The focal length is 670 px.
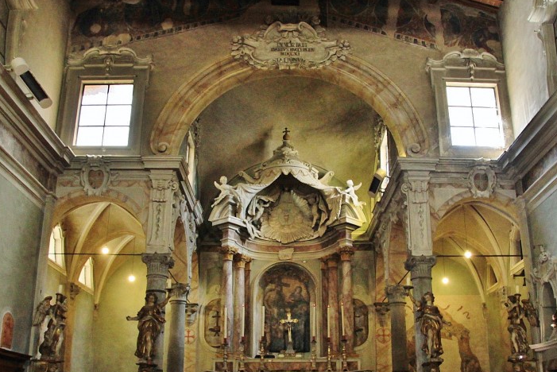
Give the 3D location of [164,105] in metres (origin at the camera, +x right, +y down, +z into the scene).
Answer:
(-2.68, -1.89, 15.91)

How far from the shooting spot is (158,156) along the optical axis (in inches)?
594

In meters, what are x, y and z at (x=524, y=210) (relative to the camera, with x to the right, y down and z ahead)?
(5.45, 0.53, 14.62)

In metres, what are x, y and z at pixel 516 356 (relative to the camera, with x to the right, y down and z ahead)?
(4.82, 3.46, 13.29)

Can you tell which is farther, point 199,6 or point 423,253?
point 199,6

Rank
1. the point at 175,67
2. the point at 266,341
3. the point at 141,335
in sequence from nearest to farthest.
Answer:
the point at 141,335, the point at 175,67, the point at 266,341

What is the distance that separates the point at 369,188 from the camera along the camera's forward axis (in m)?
22.0

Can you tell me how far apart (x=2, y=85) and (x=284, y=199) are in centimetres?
1132

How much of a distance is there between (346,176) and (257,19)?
7858mm

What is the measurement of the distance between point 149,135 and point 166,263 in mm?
3153

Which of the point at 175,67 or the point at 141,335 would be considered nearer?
the point at 141,335

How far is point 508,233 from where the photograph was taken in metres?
17.4

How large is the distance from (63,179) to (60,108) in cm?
176

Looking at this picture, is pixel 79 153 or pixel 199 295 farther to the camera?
pixel 199 295

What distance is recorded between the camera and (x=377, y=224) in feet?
65.3

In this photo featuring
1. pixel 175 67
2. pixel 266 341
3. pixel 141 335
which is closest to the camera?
pixel 141 335

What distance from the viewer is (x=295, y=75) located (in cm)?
1673

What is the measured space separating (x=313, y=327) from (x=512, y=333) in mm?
7994

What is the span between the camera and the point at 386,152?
2009 centimetres

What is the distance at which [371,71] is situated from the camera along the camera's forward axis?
1618 centimetres

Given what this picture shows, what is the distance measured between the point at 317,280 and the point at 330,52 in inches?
311

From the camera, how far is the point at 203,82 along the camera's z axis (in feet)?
53.1

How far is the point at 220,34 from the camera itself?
1661 cm
